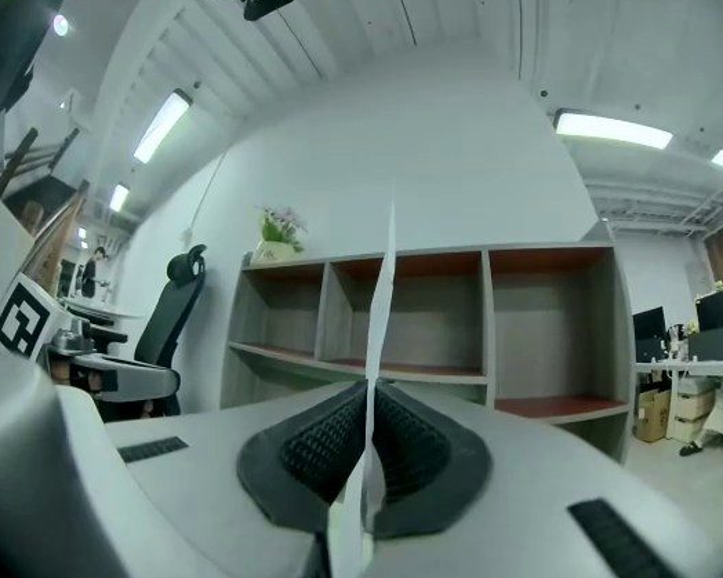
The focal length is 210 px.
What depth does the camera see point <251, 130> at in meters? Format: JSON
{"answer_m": 1.310}
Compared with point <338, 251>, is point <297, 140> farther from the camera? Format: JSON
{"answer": true}
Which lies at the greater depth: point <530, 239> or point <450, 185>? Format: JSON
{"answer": "point <450, 185>"}
